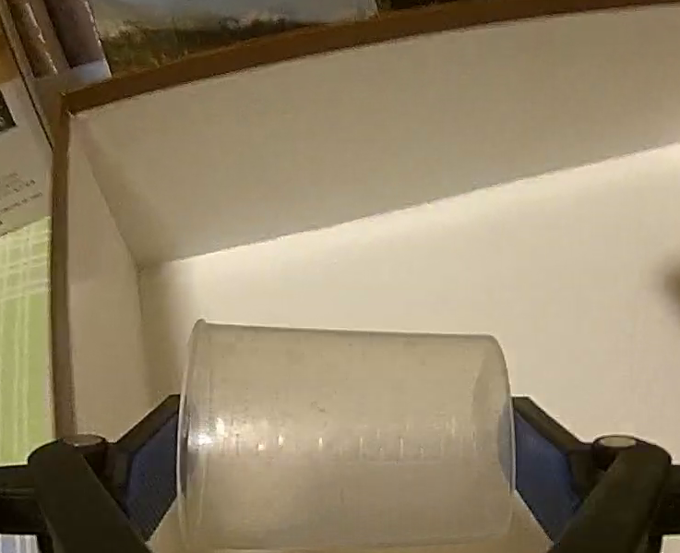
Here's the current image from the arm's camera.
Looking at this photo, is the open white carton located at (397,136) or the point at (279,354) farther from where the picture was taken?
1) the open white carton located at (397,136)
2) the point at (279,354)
1
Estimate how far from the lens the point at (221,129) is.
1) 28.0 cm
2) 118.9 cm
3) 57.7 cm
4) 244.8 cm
1
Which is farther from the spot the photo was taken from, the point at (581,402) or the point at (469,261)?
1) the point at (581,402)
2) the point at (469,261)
2
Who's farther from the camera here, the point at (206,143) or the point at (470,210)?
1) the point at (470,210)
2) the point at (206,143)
1
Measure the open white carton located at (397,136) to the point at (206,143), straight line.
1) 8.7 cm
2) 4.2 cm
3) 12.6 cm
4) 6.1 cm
1
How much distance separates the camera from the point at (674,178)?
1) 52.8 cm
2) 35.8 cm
2
